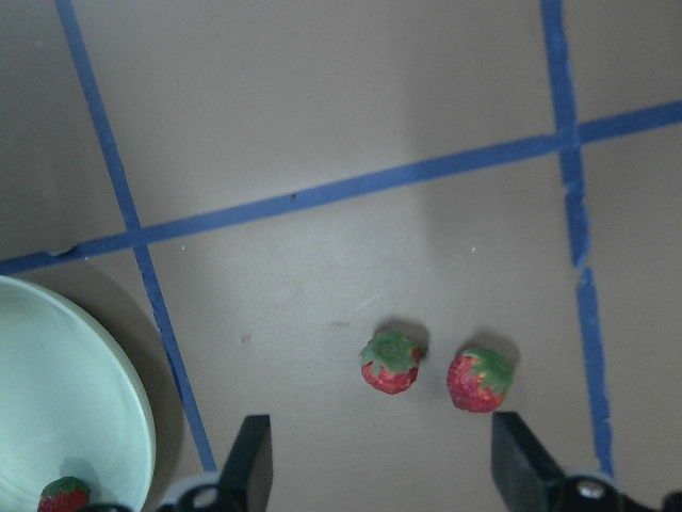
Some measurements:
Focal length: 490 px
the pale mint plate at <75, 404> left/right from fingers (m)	left by 0.19
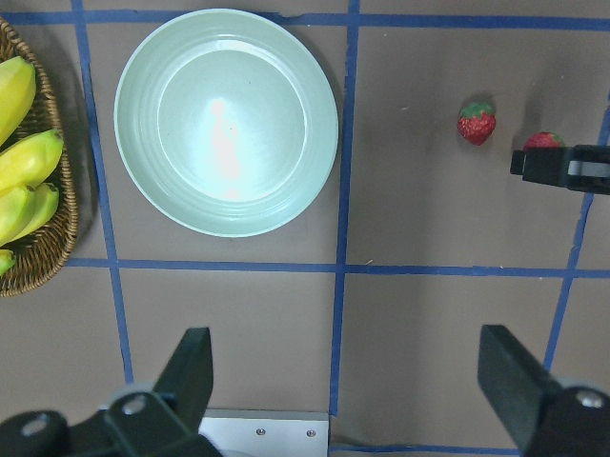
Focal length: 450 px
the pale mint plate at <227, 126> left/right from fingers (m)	left by 0.10
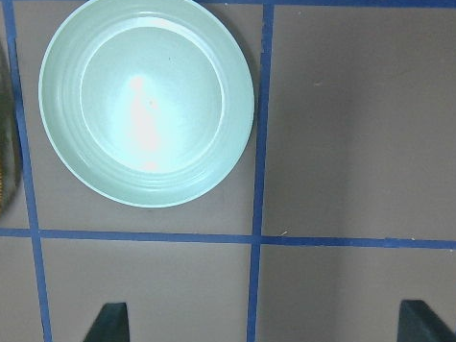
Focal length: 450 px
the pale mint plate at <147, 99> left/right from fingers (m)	left by 0.10
